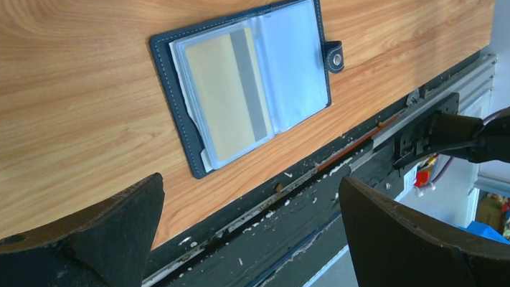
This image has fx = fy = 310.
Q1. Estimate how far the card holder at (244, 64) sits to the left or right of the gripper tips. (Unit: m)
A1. left 0.005 metres

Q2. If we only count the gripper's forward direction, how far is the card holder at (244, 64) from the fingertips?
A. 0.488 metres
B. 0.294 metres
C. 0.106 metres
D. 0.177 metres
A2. C. 0.106 metres

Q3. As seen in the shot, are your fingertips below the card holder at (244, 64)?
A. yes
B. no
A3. A. yes

